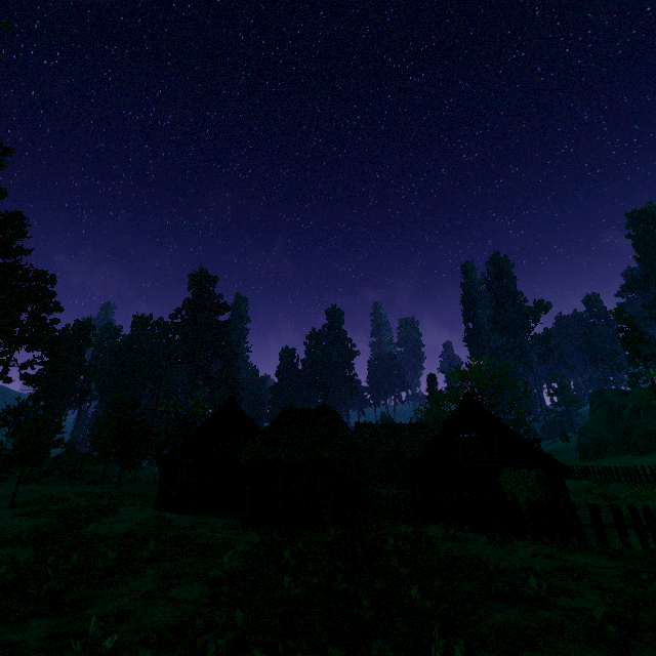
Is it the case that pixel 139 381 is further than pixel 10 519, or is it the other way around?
pixel 139 381

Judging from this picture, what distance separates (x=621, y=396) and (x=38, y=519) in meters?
84.8

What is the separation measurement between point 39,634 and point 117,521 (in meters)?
10.7

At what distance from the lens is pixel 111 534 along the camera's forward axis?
12.9 metres

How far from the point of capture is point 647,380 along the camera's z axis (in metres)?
70.9

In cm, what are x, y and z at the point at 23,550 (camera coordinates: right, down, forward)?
(-1009, 738, 1085)

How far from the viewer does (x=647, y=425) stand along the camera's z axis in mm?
48469

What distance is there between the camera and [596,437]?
172 ft

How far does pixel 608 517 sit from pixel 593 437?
38385mm

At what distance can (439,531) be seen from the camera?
44.1 ft

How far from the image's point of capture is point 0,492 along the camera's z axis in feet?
93.2

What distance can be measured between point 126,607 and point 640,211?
111 metres

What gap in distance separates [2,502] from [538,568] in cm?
3510

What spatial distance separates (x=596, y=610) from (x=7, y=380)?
3014 inches

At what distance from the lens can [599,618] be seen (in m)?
5.87

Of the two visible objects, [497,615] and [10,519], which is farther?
[10,519]

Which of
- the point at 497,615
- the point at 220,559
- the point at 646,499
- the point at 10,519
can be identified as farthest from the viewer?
the point at 646,499

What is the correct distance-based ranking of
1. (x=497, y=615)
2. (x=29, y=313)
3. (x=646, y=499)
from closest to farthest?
(x=497, y=615) < (x=646, y=499) < (x=29, y=313)

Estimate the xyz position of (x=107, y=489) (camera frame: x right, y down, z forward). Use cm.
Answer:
(-2135, 1560, 3170)

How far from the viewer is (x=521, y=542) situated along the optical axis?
37.7 feet

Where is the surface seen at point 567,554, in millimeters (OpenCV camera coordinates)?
(7234, 6831, 9914)

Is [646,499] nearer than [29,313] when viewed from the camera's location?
Yes

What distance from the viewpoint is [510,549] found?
10.6 metres
